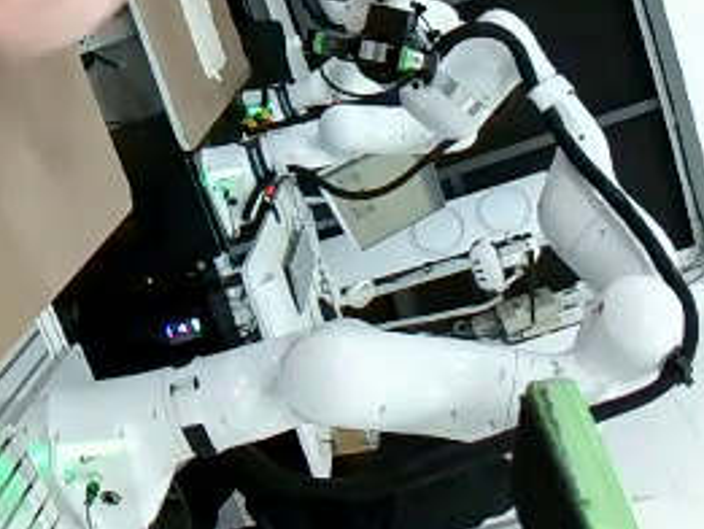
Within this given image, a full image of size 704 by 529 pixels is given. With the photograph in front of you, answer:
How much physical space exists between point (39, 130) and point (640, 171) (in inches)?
149.37

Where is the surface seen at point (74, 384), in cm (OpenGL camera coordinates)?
(-33.0, -14.9, -113.9)

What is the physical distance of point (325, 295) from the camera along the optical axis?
9.767ft

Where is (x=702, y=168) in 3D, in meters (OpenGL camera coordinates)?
(1.555, 0.389, -4.134)

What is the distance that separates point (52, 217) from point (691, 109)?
3.592 metres

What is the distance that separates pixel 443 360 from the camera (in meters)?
1.027

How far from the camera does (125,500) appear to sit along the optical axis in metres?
1.102

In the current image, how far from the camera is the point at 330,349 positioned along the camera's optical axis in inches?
40.00

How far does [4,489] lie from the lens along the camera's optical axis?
38.36 inches

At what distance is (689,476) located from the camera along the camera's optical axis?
10.583 feet

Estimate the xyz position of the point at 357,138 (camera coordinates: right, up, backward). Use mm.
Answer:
(13, 266, -2079)

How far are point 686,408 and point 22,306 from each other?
3190mm

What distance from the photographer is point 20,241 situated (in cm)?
86.7

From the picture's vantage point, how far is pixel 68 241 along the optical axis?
97.9 cm

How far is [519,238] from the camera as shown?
3.597 m
